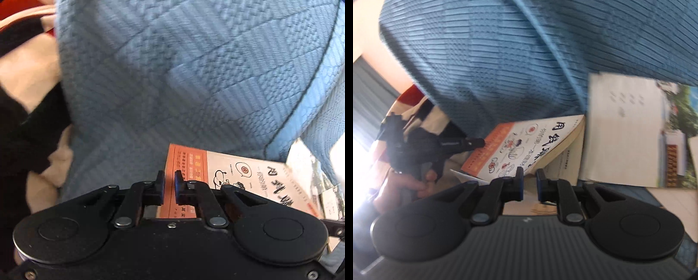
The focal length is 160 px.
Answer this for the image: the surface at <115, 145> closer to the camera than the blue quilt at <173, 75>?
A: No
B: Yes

A

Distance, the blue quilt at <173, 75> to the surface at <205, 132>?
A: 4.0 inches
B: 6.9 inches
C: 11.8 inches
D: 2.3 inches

A

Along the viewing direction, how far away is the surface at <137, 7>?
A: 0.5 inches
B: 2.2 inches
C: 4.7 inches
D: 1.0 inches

C

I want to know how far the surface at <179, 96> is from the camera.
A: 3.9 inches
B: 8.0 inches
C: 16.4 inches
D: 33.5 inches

B

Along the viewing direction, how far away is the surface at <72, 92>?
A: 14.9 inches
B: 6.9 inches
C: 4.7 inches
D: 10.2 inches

B

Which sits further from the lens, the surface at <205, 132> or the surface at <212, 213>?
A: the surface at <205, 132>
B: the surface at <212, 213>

A

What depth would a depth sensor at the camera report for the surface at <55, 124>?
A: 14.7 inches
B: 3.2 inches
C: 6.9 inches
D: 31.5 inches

C

